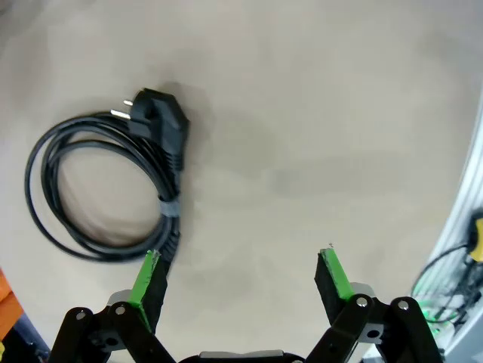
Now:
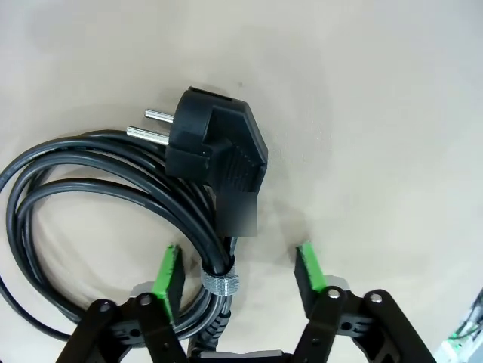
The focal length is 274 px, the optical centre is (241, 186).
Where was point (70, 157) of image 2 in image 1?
[84, 128]
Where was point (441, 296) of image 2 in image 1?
[371, 258]
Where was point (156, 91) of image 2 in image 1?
[132, 89]
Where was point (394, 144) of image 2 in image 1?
[289, 120]
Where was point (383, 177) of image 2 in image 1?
[283, 143]
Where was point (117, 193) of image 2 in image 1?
[109, 148]
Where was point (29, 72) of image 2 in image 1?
[59, 76]
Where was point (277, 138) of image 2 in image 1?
[202, 116]
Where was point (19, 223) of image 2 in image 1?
[49, 170]
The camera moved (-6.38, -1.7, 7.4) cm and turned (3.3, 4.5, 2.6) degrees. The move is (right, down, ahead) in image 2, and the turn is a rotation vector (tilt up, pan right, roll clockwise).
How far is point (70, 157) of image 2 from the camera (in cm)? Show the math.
Same point in image 1: (84, 128)
Lens distortion: too large to triangulate
Estimated depth ≈ 11.0 cm
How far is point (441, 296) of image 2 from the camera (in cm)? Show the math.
Same point in image 1: (371, 258)
Lens distortion: too large to triangulate
Estimated depth ≈ 18.8 cm
